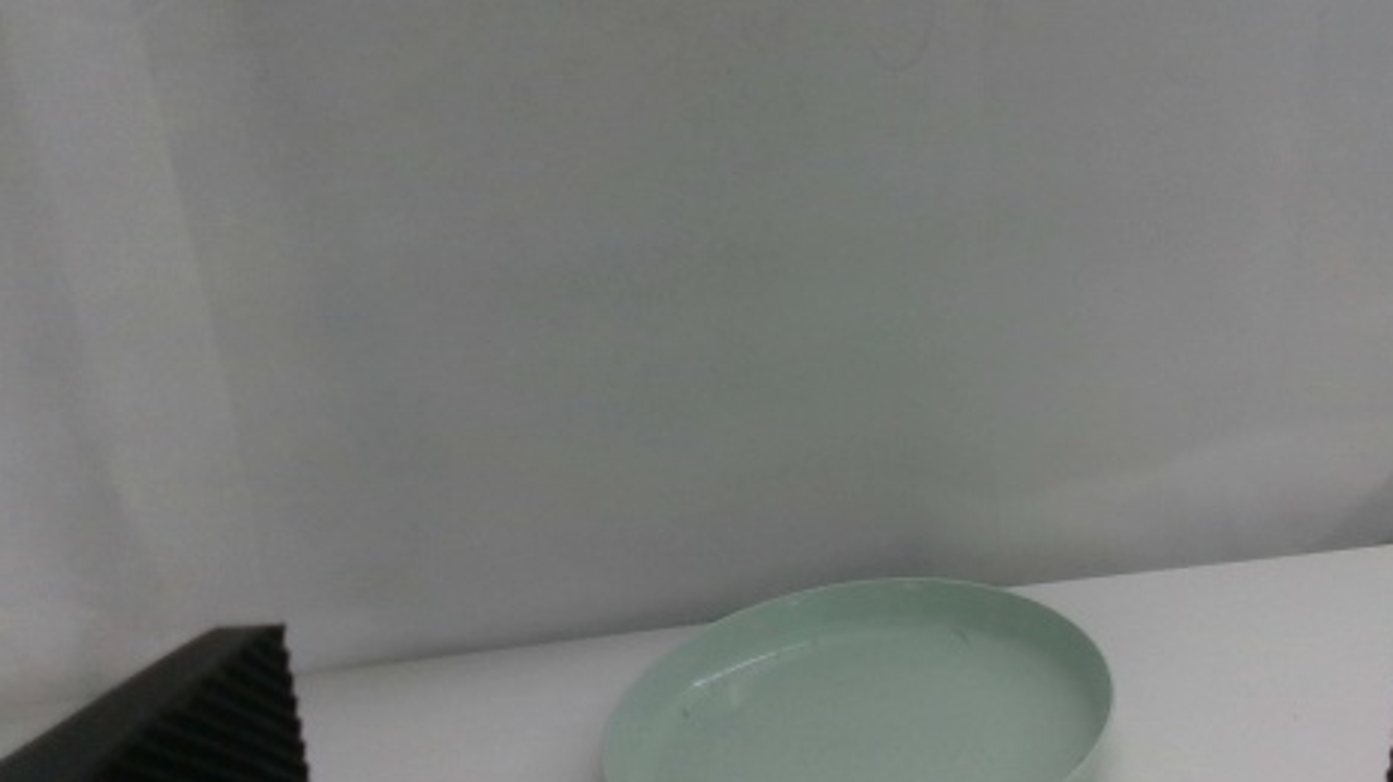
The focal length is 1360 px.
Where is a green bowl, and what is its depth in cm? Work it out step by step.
Location: (864, 732)
Edge pixels: (606, 735), (1102, 735)
Apparent size = 1102 - 606 = 496 px
Actual size ~ 18.0 cm
Depth = focal length * actual size / apparent size = 1360 * 18.0 / 496 = 49.4 cm
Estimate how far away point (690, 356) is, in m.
0.59
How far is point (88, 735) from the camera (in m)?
0.10
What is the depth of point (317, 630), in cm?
62.8
